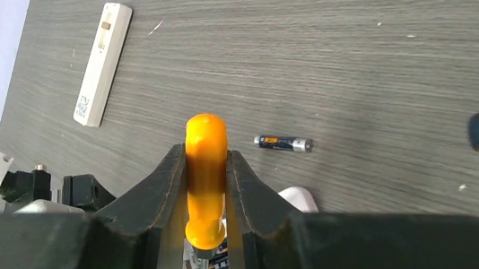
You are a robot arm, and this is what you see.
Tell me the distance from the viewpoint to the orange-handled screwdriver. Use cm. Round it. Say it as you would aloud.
thirteen centimetres
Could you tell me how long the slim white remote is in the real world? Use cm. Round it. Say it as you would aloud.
fifteen centimetres
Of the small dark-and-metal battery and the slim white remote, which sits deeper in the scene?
the slim white remote
